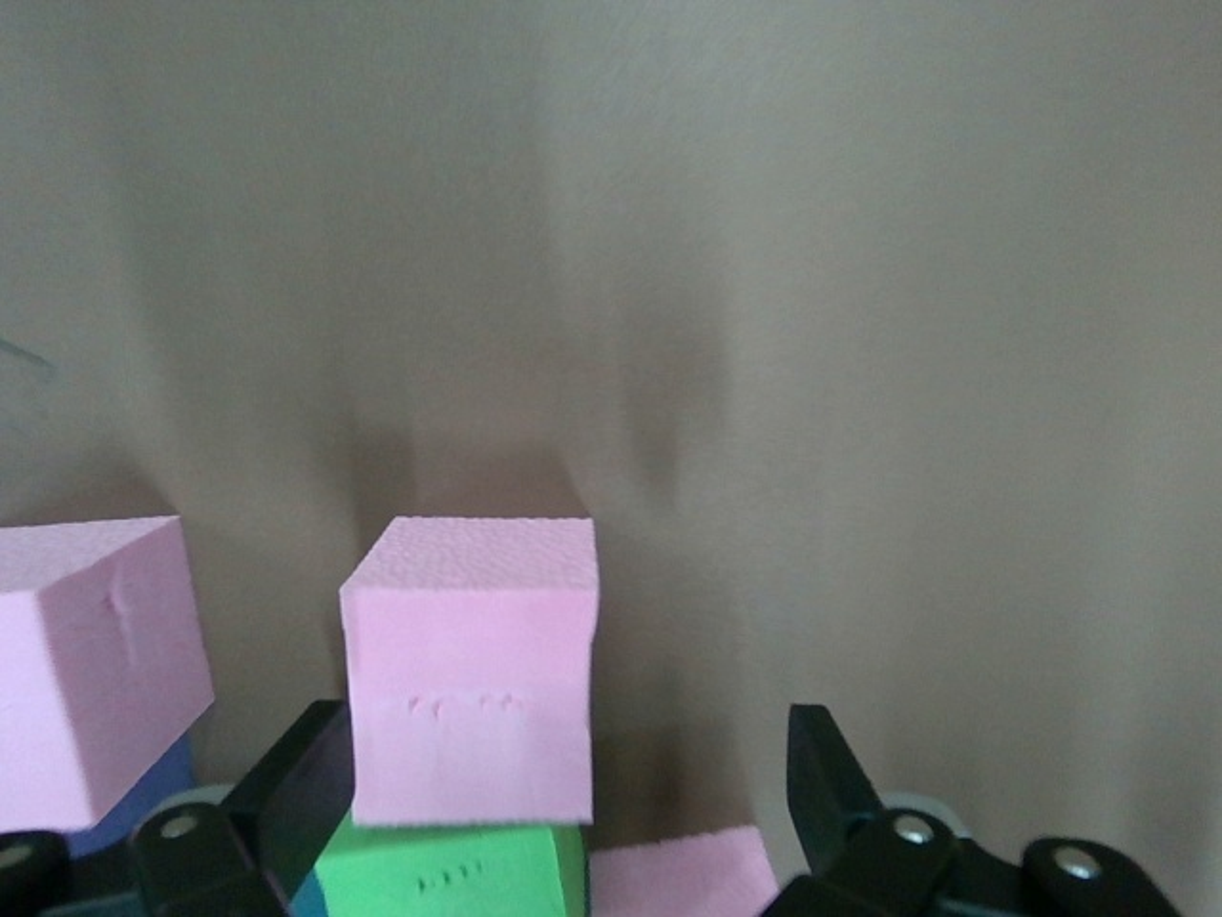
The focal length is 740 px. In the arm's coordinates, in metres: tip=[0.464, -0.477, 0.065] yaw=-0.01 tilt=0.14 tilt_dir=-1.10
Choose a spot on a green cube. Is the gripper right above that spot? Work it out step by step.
Green cube: at (449, 877)
Where the gripper would land: (570, 734)
Error right in the image ≈ -0.030 m
Error up in the image ≈ -0.033 m
Image right, in the arm's axes = (cos(yaw), sin(yaw)) = (cos(-0.01), sin(-0.01)) = (1.000, -0.010)
Image up, in the arm's axes = (-sin(yaw), cos(yaw)) = (0.010, 1.000)
Move = error right × image right + error up × image up = -0.030 × (1.000, -0.010) + (-0.033) × (0.010, 1.000) = (-0.030, -0.033) m
New position = tip + move = (0.464, -0.477) + (-0.030, -0.033) = (0.434, -0.510) m
Distance to move = √((-0.030)² + (-0.033)²) = 0.045 m
Lined up (within 0.02 m)? 0.045 ≥ 0.02, so no
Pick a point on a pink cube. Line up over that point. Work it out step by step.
Pink cube: at (468, 690)
Where the gripper would land: (570, 734)
Error right in the image ≈ -0.023 m
Error up in the image ≈ 0.013 m
Image right, in the arm's axes = (cos(yaw), sin(yaw)) = (cos(-0.01), sin(-0.01)) = (1.000, -0.010)
Image up, in the arm's axes = (-sin(yaw), cos(yaw)) = (0.010, 1.000)
Move = error right × image right + error up × image up = -0.023 × (1.000, -0.010) + 0.013 × (0.010, 1.000) = (-0.023, 0.013) m
New position = tip + move = (0.464, -0.477) + (-0.023, 0.013) = (0.441, -0.464) m
Distance to move = √((-0.023)² + 0.013²) = 0.026 m
Already lined up (within 0.02 m)? 0.026 ≥ 0.02, so no
